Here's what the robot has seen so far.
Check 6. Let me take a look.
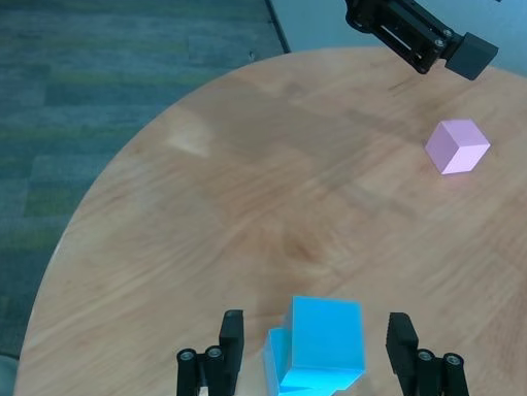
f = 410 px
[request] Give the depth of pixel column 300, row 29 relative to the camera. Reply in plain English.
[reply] The distance from the camera to pixel column 300, row 29 is 1.608 m.
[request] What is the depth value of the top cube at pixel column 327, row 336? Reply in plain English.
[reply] By my estimate, the top cube at pixel column 327, row 336 is 0.157 m from the camera.
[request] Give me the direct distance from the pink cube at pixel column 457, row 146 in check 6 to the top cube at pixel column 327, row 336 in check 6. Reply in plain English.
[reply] Going straight from the pink cube at pixel column 457, row 146 in check 6 to the top cube at pixel column 327, row 336 in check 6 covers 0.208 m.
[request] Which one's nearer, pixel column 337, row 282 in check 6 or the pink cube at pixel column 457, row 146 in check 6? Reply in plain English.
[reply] Of pixel column 337, row 282 in check 6 and the pink cube at pixel column 457, row 146 in check 6, the one in front from the camera's view is pixel column 337, row 282 in check 6.
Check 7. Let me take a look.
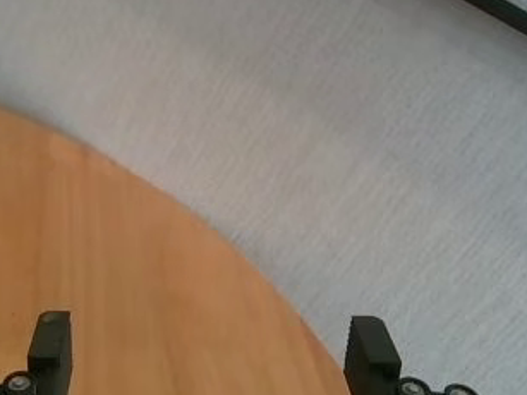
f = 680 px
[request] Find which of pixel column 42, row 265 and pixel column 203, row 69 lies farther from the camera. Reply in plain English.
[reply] Between pixel column 203, row 69 and pixel column 42, row 265, the one that lies farther from the camera is pixel column 203, row 69.
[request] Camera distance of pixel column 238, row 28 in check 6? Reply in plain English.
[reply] Pixel column 238, row 28 in check 6 appears at a camera distance of 1.877 m.
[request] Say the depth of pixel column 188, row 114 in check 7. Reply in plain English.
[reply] Seen from the camera, pixel column 188, row 114 in check 7 lies at a depth of 0.518 m.
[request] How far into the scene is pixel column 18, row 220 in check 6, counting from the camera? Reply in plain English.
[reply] From where the picture was taken, pixel column 18, row 220 in check 6 is about 1.117 m away.
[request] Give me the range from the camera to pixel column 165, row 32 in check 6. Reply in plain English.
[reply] Along the camera's viewing axis, pixel column 165, row 32 in check 6 is 1.779 m out.
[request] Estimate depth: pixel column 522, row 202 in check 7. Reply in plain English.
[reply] The distance from the camera to pixel column 522, row 202 in check 7 is 0.491 m.
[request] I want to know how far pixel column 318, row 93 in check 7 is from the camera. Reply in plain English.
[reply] Pixel column 318, row 93 in check 7 lies at roughly 0.491 m from the camera.
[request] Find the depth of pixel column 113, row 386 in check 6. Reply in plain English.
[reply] By my estimate, pixel column 113, row 386 in check 6 is 0.198 m from the camera.
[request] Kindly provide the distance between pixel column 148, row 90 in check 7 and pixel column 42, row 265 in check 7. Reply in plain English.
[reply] The distance of pixel column 148, row 90 in check 7 from pixel column 42, row 265 in check 7 is about 0.177 m.
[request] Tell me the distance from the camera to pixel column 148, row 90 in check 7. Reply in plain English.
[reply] From where the picture was taken, pixel column 148, row 90 in check 7 is about 0.518 m away.
